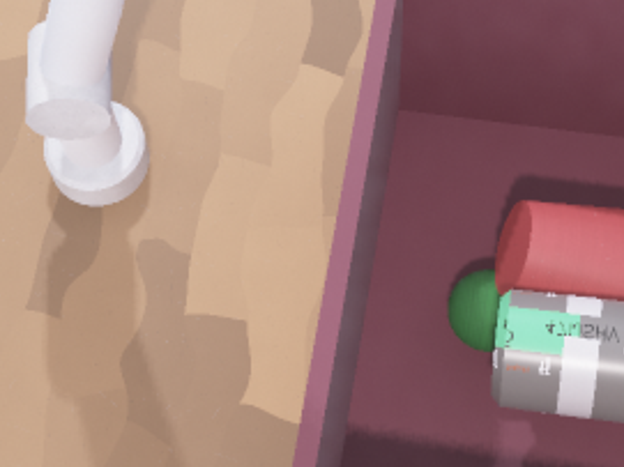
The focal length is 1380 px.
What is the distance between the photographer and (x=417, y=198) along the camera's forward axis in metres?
1.030

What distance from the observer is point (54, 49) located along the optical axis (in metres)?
0.874

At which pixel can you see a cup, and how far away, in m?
(599,254), 0.890 m

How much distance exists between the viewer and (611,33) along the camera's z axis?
92.2 centimetres

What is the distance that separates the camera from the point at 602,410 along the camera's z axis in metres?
0.857

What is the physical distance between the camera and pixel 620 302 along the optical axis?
872 mm
